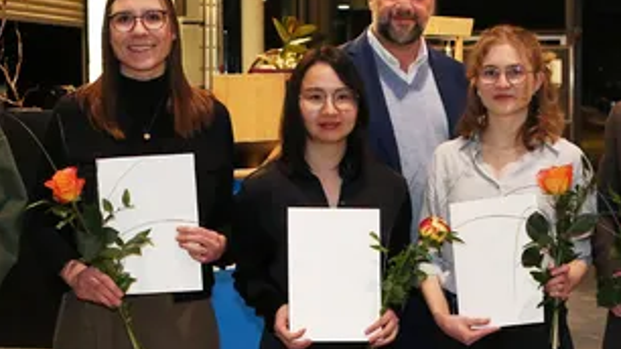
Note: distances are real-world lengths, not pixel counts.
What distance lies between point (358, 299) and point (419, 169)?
71 cm

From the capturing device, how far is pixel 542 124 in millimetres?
2611

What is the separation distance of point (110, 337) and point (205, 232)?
341mm

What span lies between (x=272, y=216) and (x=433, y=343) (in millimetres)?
721

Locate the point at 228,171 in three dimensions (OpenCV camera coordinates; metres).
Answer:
(-0.19, -0.01, 2.70)

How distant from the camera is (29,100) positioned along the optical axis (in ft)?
27.6

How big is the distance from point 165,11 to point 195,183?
0.39m

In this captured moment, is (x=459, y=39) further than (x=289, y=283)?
Yes

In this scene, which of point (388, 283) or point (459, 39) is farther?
point (459, 39)

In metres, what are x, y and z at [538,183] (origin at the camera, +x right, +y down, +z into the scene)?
(0.49, 0.02, 2.45)

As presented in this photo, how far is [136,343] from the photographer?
2540mm

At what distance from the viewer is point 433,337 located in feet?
10.1

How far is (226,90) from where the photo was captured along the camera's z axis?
5.02 metres

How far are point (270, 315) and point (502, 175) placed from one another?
0.62 metres

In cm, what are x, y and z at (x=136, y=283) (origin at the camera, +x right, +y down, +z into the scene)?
(-38, 24, 256)

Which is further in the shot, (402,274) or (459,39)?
(459,39)

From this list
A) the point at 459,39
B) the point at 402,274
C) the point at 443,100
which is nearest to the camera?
the point at 402,274

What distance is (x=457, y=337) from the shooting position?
2509mm

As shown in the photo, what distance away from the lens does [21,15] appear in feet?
26.4

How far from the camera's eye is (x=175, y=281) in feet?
8.40

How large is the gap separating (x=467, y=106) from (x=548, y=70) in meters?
0.21

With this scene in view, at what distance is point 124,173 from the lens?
8.32 ft

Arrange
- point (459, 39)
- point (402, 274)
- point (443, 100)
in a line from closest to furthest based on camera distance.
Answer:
1. point (402, 274)
2. point (443, 100)
3. point (459, 39)
